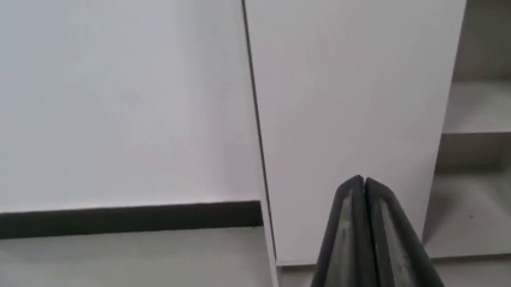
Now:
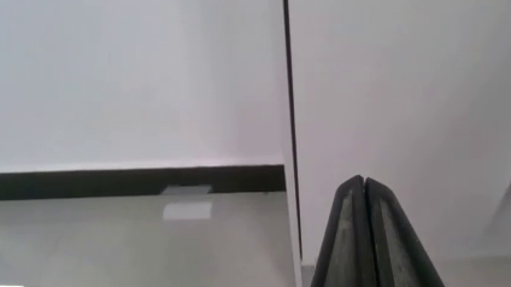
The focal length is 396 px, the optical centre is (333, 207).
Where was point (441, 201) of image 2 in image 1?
hidden
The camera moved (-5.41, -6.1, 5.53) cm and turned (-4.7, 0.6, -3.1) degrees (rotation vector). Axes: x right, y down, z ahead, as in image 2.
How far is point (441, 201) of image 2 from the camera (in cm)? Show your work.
Match in image 1: hidden, so can't triangulate
Depth ≈ 42.0 cm
